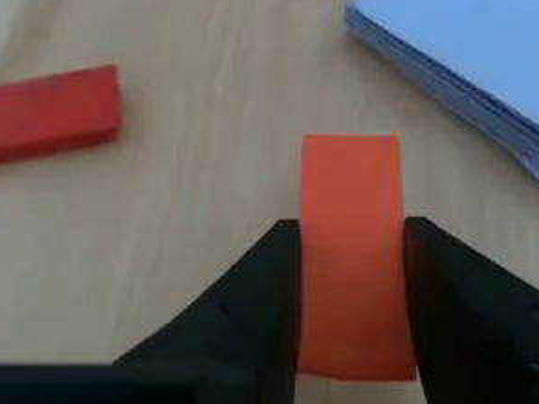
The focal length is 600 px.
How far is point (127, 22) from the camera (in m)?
0.171
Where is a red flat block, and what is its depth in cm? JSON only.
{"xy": [26, 118], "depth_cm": 14.8}
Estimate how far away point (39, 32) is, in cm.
17.0
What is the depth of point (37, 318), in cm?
12.9
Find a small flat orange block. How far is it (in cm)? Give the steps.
Position in the image: (352, 254)
Endpoints: (358, 136), (358, 381)
Size in pixels = 381 − 136 = 245 px
Actual size ≈ 4.6 cm
Distance = focal length × actual size / size in pixels = 600 × 4.6 / 245 = 11.3 cm
